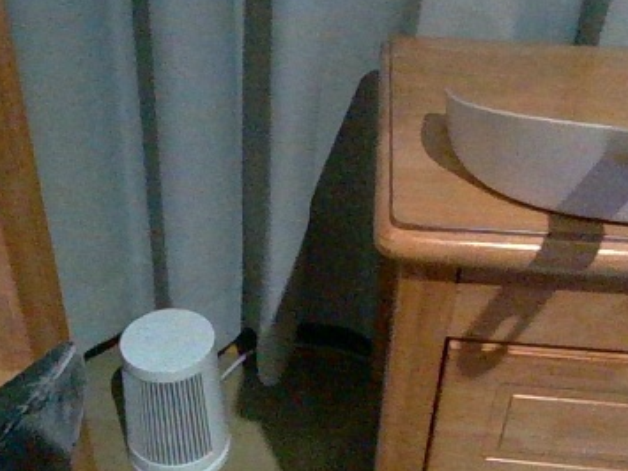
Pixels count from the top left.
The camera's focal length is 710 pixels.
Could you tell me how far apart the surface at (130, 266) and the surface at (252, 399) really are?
About 0.254m.

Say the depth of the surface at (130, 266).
About 0.983m.

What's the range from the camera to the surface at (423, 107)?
About 0.602m.

